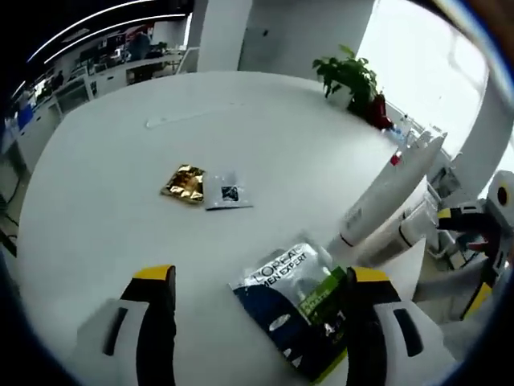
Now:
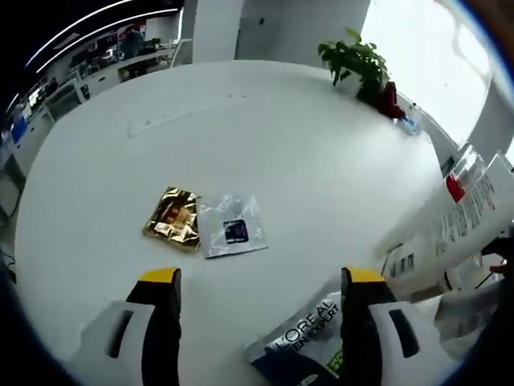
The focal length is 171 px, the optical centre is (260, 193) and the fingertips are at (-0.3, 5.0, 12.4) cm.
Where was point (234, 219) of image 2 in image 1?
[229, 185]
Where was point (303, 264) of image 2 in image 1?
[279, 220]
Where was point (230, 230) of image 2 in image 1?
[226, 192]
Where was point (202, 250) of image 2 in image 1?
[204, 204]
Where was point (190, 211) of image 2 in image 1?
[198, 179]
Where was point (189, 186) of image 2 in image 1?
[197, 165]
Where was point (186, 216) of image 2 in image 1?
[194, 183]
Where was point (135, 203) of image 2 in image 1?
[154, 173]
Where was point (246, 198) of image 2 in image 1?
[240, 175]
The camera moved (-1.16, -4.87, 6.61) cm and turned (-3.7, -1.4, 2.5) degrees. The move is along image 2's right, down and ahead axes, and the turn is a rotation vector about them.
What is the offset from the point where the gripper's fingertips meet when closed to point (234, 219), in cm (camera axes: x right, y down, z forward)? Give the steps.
Match in image 1: (229, 185)
Lens distortion: small
Corrected for the turn = (229, 185) rotated by (3.7, 1.4, -2.5) degrees = (233, 175)
Parallax in y = 175 − 219 = -44 px
Pixels from centre = 175 − 193 = -18 px
Depth = (focal length × move down − pixels from centre × move ahead) / parallax = (171 × (-4.87) − (-18) × 6.61) / (-44) = (-832.77 − (-118.98)) / (-44) = -713.79 / (-44) = 16.2 cm
Right of the camera = (x − centre x) × depth / focal length = (234 − 260) × 16.2 / 171 = -2.5 cm
Down from the camera = (y − centre y) × depth / focal length = (219 − 193) × 16.2 / 171 = 2.5 cm
Offset = (right, down, depth) − fingertips = (-2.5, 2.5, 16.2) − (-0.3, 5.0, 12.4) = (-2.2, -2.5, 3.8) cm
Between the fingers? no
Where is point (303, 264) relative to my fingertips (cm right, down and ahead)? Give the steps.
Match in image 1: (279, 220)
Lens distortion: too large to triangulate
Estimated depth ≈ 15.1 cm
Right of the camera ≈ 4.2 cm
Down from the camera ≈ 6.8 cm
Offset = (right, down, depth) − fingertips = (4.2, 6.8, 15.1) − (-0.3, 5.0, 12.4) = (4.5, 1.8, 2.7) cm
Between the fingers? no
